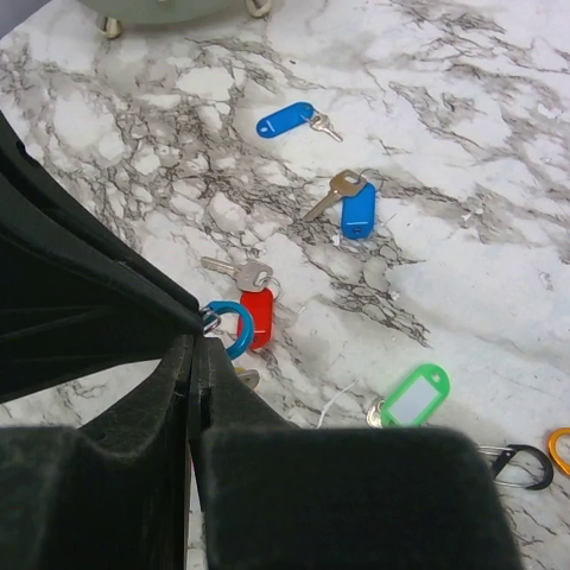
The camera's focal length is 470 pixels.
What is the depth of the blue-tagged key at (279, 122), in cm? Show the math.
Physical span: about 4.8 cm
Edges: (257, 132), (312, 108)
Apparent span = sqrt((312 - 257)^2 + (132 - 108)^2) = 60 px
Depth = focal length * physical span / apparent span = 470 * 4.8 / 60 = 37.6 cm
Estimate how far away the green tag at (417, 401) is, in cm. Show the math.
Physical span: about 2.3 cm
Edges: (400, 384), (430, 414)
Apparent span = sqrt((430 - 400)^2 + (414 - 384)^2) = 42 px
Depth = focal length * physical span / apparent span = 470 * 2.3 / 42 = 25.7 cm
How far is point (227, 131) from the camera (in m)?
0.39
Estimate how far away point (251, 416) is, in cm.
8.3
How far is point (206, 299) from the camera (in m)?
0.33
